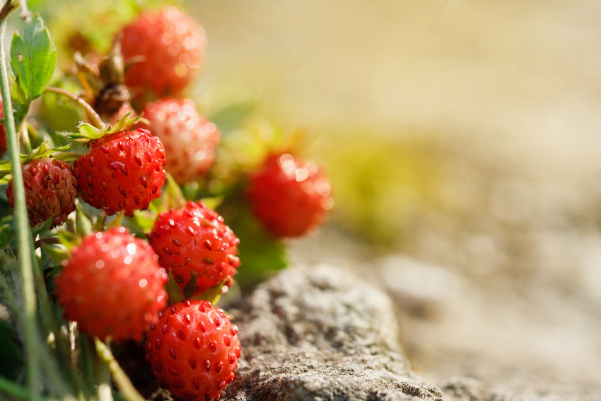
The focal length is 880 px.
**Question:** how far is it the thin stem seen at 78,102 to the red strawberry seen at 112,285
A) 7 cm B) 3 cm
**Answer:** B) 3 cm

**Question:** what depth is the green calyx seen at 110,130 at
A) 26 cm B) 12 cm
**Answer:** B) 12 cm

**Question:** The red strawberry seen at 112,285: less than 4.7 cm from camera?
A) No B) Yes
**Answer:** A) No

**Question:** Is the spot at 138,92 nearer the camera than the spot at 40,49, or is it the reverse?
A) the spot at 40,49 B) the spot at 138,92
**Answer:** A) the spot at 40,49

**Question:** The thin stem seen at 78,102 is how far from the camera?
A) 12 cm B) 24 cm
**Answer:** A) 12 cm

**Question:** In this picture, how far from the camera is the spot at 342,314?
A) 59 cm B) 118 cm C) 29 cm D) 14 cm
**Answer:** D) 14 cm

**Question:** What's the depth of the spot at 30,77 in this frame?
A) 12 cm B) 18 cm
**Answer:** A) 12 cm

